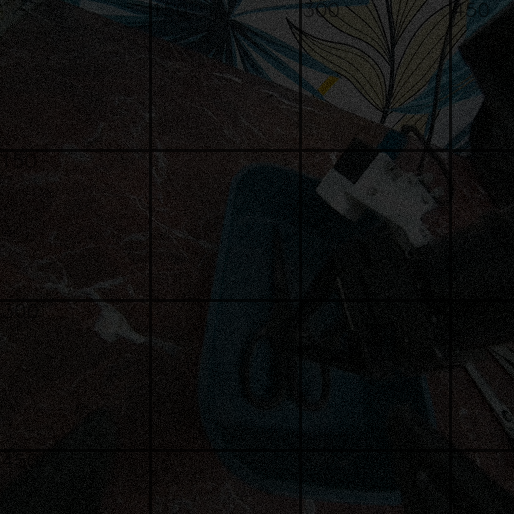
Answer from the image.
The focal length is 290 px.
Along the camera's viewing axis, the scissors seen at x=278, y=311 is 11 in out.
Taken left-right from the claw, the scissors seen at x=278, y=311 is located 1 in right.
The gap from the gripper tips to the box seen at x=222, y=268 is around 5 in.
